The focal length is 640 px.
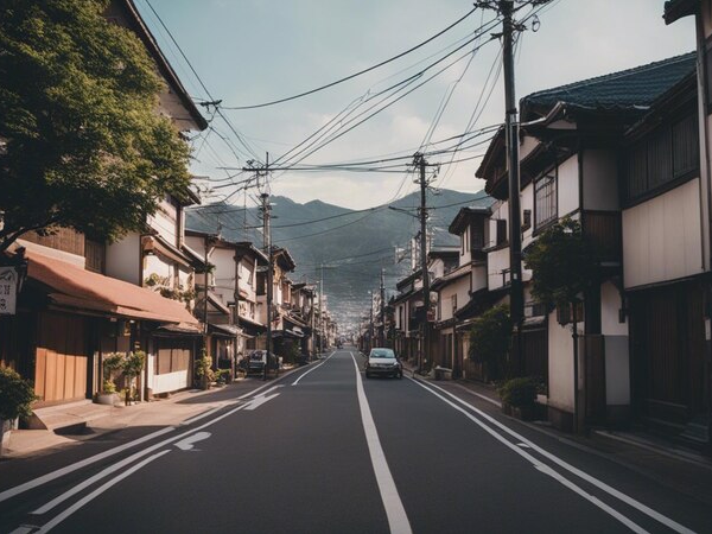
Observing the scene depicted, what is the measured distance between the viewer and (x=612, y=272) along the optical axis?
609 inches

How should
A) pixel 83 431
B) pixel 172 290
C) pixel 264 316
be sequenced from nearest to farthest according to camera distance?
pixel 83 431, pixel 172 290, pixel 264 316

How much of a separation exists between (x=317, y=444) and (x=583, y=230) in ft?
27.1

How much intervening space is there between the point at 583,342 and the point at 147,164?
1065 cm

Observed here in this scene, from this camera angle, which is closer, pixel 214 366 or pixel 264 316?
pixel 214 366

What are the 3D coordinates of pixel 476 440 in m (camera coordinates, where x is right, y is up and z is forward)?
(2.47, -3.56, 13.08)

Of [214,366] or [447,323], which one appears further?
[447,323]

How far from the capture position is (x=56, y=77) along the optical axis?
9.56 meters

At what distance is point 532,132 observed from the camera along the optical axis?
17449 mm

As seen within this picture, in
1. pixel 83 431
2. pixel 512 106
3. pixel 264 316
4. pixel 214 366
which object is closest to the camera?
pixel 83 431

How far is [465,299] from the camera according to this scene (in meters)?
42.2

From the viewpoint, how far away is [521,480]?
29.5ft

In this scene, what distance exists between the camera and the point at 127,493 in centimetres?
811

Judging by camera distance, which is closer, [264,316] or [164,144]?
[164,144]

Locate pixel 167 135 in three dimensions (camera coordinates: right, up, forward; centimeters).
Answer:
(-364, 254, 1242)

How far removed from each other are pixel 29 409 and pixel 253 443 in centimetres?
406

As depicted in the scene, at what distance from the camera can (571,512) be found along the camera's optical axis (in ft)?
23.5

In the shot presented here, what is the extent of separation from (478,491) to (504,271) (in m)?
19.7

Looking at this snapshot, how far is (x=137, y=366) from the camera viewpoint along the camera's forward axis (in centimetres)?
2091

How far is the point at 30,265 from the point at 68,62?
6.60 metres

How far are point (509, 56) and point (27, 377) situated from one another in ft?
49.5

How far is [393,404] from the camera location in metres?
21.7

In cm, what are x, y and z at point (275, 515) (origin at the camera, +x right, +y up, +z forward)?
(-87, -270, 695)
